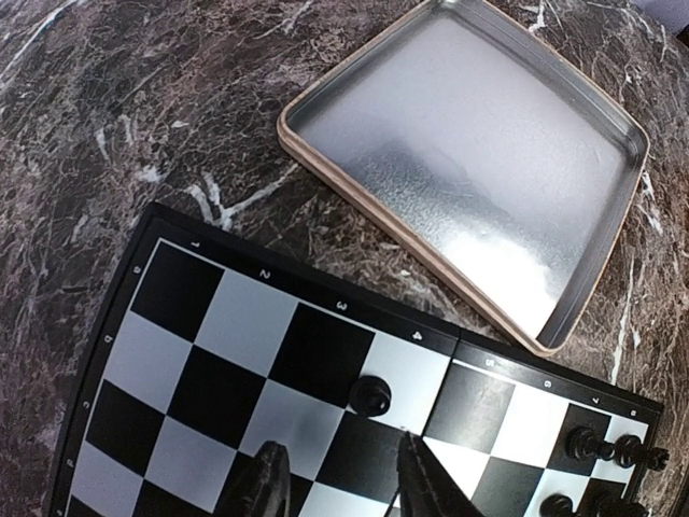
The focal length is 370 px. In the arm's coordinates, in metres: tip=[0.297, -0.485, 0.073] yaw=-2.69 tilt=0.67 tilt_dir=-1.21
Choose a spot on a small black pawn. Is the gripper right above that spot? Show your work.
Small black pawn: pixel (369, 395)
Spot straight below the gripper: (336, 428)
Gap right in the image ≈ 0.012 m
Gap up in the image ≈ 0.012 m
Image right, in the arm's axes = (cos(yaw), sin(yaw)) = (cos(-2.69), sin(-2.69)) = (-0.900, -0.436)
Image up, in the arm's axes = (-sin(yaw), cos(yaw)) = (0.436, -0.900)
Move = gap right × image right + gap up × image up = 0.012 × (-0.900, -0.436) + 0.012 × (0.436, -0.900) = (-0.006, -0.016) m
Goal = tip + move = (0.297, -0.485) + (-0.006, -0.016) = (0.291, -0.501) m
Length of the move = √((-0.006)² + (-0.016)²) = 0.017 m
Lined up (within 0.02 m)? 0.017 < 0.02, so yes
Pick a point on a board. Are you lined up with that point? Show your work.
Board: pixel (228, 347)
Spot straight below the gripper: (336, 428)
Gap right in the image ≈ -0.041 m
Gap up in the image ≈ 0.031 m
Image right, in the arm's axes = (cos(yaw), sin(yaw)) = (cos(-2.69), sin(-2.69)) = (-0.900, -0.436)
Image up, in the arm's axes = (-sin(yaw), cos(yaw)) = (0.436, -0.900)
Move = gap right × image right + gap up × image up = -0.041 × (-0.900, -0.436) + 0.031 × (0.436, -0.900) = (0.050, -0.010) m
Goal = tip + move = (0.297, -0.485) + (0.050, -0.010) = (0.347, -0.495) m
Length of the move = √(0.050² + (-0.010)²) = 0.051 m
Lined up (within 0.02 m)? 0.051 ≥ 0.02, so no
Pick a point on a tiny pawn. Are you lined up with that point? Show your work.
Tiny pawn: pixel (558, 503)
Spot straight below the gripper: (336, 428)
Gap right in the image ≈ 0.098 m
Gap up in the image ≈ -0.048 m
Image right, in the arm's axes = (cos(yaw), sin(yaw)) = (cos(-2.69), sin(-2.69)) = (-0.900, -0.436)
Image up, in the arm's axes = (-sin(yaw), cos(yaw)) = (0.436, -0.900)
Move = gap right × image right + gap up × image up = 0.098 × (-0.900, -0.436) + (-0.048) × (0.436, -0.900) = (-0.109, 0.000) m
Goal = tip + move = (0.297, -0.485) + (-0.109, 0.000) = (0.188, -0.485) m
Length of the move = √((-0.109)² + 0.000²) = 0.109 m
Lined up (within 0.02 m)? 0.109 ≥ 0.02, so no
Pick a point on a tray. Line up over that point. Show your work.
Tray: pixel (458, 131)
Spot straight below the gripper: (336, 428)
Gap right in the image ≈ 0.065 m
Gap up in the image ≈ 0.136 m
Image right, in the arm's axes = (cos(yaw), sin(yaw)) = (cos(-2.69), sin(-2.69)) = (-0.900, -0.436)
Image up, in the arm's axes = (-sin(yaw), cos(yaw)) = (0.436, -0.900)
Move = gap right × image right + gap up × image up = 0.065 × (-0.900, -0.436) + 0.136 × (0.436, -0.900) = (0.001, -0.151) m
Goal = tip + move = (0.297, -0.485) + (0.001, -0.151) = (0.298, -0.636) m
Length of the move = √(0.001² + (-0.151)²) = 0.151 m
Already lined up (within 0.02 m)? 0.151 ≥ 0.02, so no
